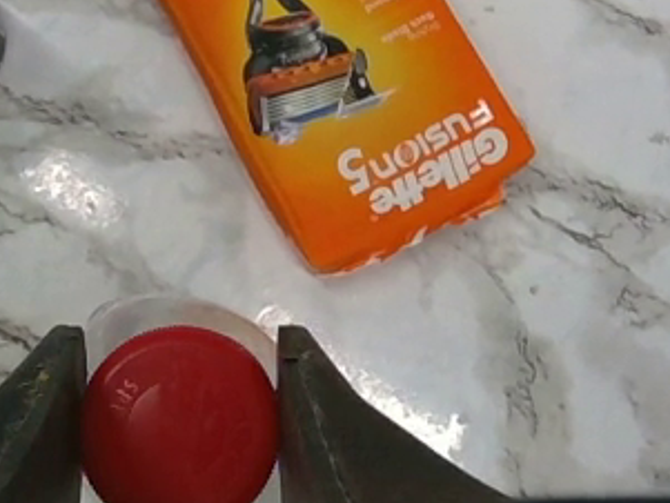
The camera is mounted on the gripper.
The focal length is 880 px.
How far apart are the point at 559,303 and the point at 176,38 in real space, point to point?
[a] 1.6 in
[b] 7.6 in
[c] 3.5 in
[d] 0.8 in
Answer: b
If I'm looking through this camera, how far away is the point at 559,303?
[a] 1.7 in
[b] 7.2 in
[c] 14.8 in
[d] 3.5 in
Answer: c
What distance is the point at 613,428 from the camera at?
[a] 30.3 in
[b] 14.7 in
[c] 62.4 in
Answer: b
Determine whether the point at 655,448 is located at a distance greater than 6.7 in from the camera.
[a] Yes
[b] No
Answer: a
